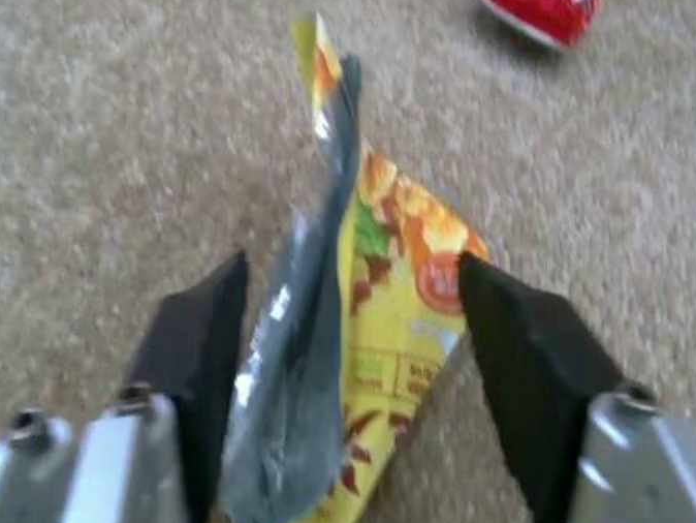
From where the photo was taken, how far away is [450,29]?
0.239 meters

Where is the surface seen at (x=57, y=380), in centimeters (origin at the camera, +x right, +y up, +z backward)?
(-7.6, -2.3, -12.5)

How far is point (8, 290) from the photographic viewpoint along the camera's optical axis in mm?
133

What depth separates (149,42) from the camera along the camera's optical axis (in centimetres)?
19.1

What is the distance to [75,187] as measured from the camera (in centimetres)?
15.4

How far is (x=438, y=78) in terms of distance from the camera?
0.721ft

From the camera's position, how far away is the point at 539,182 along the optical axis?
202mm

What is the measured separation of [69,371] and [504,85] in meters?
0.192

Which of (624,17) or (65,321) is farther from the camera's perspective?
(624,17)

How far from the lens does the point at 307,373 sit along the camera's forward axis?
0.393ft

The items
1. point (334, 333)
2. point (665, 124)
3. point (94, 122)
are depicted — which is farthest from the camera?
point (665, 124)

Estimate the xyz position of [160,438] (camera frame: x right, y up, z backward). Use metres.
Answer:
(-0.027, -0.019, -0.070)

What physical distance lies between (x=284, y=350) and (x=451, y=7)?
18.0cm

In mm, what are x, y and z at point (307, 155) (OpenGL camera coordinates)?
(-15, 29, -183)

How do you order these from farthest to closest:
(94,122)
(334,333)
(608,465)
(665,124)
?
1. (665,124)
2. (94,122)
3. (334,333)
4. (608,465)

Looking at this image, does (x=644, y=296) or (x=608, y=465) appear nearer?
(x=608, y=465)

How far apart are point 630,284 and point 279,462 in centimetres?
14.2

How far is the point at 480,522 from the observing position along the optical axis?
0.439ft

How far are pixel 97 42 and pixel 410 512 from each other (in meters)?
0.167

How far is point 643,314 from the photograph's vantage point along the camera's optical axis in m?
0.181

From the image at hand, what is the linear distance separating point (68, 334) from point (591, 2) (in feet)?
0.792

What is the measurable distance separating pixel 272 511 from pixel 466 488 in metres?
0.056
